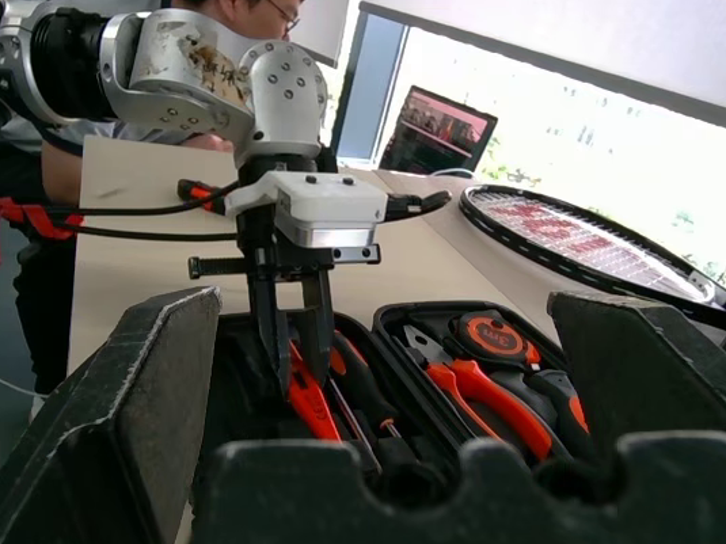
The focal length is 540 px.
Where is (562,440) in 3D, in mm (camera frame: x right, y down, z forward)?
(115, 97, 307)

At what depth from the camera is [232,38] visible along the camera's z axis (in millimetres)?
303

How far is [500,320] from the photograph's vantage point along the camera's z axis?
415 millimetres

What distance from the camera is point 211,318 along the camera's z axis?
0.098m

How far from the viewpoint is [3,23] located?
1.006ft

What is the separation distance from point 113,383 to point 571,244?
0.649 m

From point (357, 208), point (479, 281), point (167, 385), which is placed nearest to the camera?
point (167, 385)

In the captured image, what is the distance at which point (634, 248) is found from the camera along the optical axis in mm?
697

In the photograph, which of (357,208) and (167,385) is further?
(357,208)

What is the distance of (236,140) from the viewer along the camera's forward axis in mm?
311

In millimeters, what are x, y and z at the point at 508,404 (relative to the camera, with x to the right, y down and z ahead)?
(87, 80, 322)

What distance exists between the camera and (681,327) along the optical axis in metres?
0.074

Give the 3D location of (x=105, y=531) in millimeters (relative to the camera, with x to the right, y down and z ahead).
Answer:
(-30, 30, 59)

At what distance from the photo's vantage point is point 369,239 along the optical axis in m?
0.270

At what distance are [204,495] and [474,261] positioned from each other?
0.530 m

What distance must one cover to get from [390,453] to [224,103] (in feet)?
0.669

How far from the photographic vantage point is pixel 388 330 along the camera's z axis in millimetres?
387

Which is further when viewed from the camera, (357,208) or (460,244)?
(460,244)

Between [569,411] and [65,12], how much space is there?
0.371 metres

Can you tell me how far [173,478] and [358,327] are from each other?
286mm

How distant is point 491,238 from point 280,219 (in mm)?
423

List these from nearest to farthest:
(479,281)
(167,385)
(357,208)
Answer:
1. (167,385)
2. (357,208)
3. (479,281)

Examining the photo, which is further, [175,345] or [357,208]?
[357,208]
